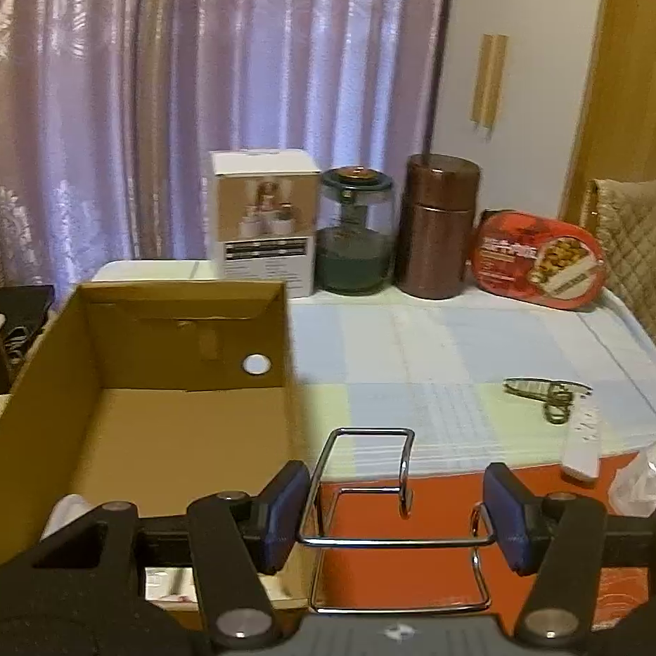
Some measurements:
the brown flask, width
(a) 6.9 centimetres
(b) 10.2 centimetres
(b)
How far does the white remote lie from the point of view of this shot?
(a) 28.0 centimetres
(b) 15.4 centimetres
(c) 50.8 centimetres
(c)
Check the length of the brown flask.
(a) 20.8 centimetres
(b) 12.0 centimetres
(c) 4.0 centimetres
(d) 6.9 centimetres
(a)
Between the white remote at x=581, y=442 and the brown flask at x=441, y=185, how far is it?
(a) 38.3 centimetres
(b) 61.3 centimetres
(a)
